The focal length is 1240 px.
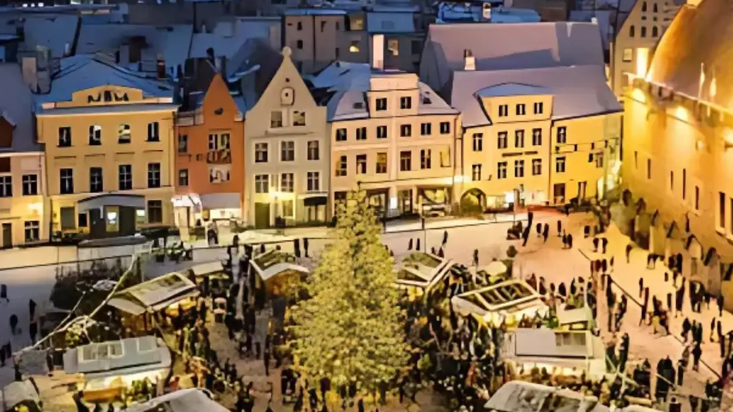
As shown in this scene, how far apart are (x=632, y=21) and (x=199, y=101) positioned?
29.1 meters

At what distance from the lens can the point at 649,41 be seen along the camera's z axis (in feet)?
250

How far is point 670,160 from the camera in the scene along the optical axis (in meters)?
59.9

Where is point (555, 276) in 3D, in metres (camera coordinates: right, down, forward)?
(8.31, 3.13, 54.26)

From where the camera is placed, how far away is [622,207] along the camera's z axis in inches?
2615

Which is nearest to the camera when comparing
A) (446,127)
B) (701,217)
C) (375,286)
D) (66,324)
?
(375,286)

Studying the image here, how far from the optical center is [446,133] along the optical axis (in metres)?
65.5

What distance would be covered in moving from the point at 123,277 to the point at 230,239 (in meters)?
12.3

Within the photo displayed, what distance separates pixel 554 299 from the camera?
4939 centimetres

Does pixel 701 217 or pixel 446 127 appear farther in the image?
pixel 446 127

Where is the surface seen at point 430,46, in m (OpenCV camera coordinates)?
(3.73, -9.33, 72.21)

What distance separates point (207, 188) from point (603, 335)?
24.4m

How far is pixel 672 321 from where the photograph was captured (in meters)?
48.7

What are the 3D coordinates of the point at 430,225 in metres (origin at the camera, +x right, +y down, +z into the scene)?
(3.31, 1.03, 63.51)

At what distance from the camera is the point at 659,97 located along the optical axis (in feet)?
201

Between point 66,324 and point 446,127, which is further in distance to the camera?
point 446,127

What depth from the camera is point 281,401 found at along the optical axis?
40.4 meters

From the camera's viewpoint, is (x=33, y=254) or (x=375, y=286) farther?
(x=33, y=254)

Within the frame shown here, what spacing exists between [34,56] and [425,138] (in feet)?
68.3

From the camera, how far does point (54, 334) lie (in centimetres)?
4437

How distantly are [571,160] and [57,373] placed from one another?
34.9 m

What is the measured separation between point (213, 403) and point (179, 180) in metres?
27.7

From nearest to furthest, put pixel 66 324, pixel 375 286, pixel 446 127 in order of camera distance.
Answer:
pixel 375 286, pixel 66 324, pixel 446 127
